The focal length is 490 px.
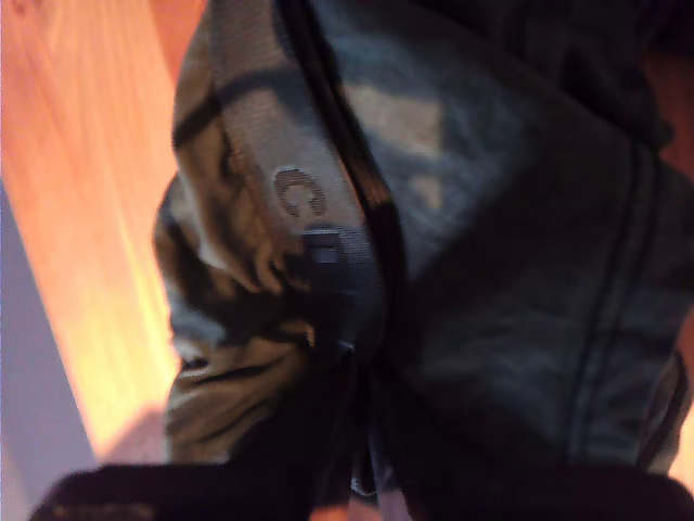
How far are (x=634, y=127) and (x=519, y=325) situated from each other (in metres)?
0.05

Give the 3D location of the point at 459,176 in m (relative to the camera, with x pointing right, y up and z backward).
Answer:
(0.022, 0.018, -0.104)

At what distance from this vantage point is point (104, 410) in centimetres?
19.7

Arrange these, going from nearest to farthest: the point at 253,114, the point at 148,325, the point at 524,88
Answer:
the point at 524,88 → the point at 253,114 → the point at 148,325

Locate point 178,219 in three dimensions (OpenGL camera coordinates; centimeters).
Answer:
(-5.0, 1.2, -14.0)

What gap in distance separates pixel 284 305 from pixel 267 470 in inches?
3.23

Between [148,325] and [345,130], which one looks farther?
[148,325]

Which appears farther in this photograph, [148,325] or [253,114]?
[148,325]

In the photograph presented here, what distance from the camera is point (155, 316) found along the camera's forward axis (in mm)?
177

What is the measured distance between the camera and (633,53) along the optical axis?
0.10 m

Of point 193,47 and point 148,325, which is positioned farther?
point 148,325

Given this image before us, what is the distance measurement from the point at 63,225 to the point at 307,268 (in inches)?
4.29

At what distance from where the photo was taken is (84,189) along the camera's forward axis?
176 millimetres

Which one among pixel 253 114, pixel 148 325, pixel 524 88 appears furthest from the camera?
pixel 148 325

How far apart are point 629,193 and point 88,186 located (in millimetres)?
167

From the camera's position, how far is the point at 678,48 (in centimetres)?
11.0

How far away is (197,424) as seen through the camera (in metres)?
0.15

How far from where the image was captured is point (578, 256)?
0.10m

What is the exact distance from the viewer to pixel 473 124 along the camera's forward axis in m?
0.10

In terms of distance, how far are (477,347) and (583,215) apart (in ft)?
0.13

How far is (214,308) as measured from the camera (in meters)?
0.14

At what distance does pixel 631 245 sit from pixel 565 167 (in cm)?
2.0

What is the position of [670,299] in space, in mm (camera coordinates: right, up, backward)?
(63, -8, -98)
